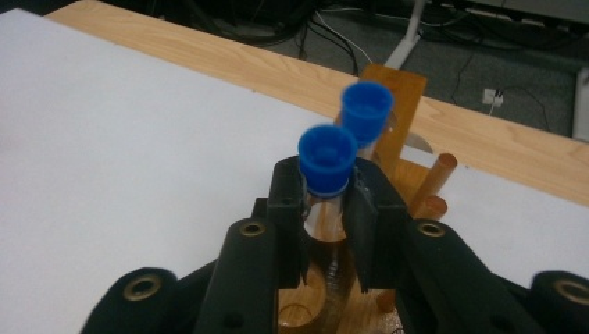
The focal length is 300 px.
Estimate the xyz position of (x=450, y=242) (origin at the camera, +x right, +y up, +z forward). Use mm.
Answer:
(34, -17, 65)

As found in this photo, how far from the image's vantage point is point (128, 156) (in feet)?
0.815

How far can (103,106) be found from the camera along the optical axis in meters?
0.289

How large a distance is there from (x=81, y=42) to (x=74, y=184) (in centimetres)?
22.9

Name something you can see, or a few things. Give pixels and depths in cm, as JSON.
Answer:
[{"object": "blue-capped tube", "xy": [322, 159], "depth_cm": 8.1}]

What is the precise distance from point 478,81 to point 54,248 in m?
1.554

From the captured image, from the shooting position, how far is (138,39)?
40.4 centimetres

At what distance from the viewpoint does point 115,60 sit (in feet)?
1.106

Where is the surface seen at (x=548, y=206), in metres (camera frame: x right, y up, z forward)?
(0.180, -0.028, 0.213)

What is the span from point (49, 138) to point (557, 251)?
0.398m

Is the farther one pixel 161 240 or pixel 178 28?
pixel 178 28

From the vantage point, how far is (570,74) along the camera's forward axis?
4.407ft

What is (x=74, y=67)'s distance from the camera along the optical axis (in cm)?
33.1

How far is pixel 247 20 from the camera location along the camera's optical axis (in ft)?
4.778

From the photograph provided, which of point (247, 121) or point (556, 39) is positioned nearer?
point (247, 121)

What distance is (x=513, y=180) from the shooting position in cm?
25.2

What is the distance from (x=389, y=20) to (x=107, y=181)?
1809 millimetres

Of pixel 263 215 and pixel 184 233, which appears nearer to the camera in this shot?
pixel 263 215
